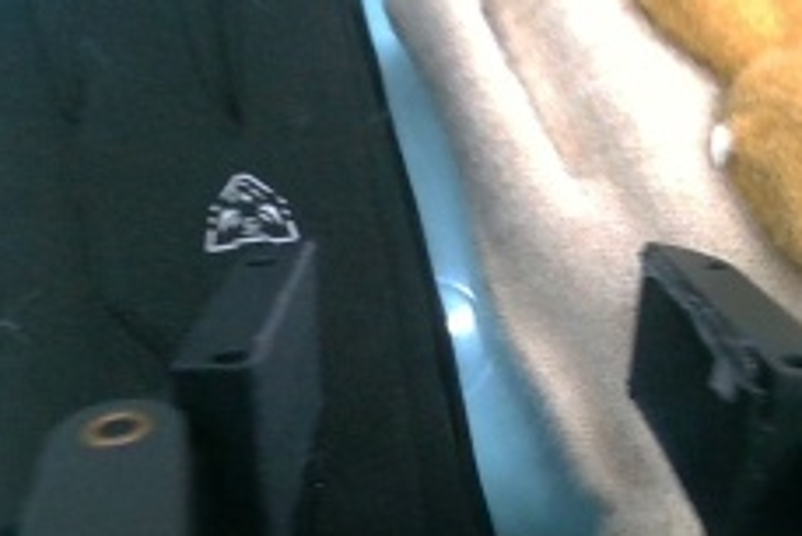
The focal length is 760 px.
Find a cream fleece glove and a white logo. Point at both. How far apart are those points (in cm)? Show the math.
Cream fleece glove: at (572, 103), depth ≈ 12.1 cm
White logo: at (253, 208), depth ≈ 12.7 cm
Offset in the image plane ≈ 5.5 cm
Depth offset = 12.7 - 12.1 = 0.6 cm
Straight-line distance = sqrt(offset in the image plane^2 + depth offset^2) = sqrt(5.5^2 + 0.6^2) = 5.5 cm
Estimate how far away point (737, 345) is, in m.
0.077
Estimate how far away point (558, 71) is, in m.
0.123
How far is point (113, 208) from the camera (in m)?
0.123
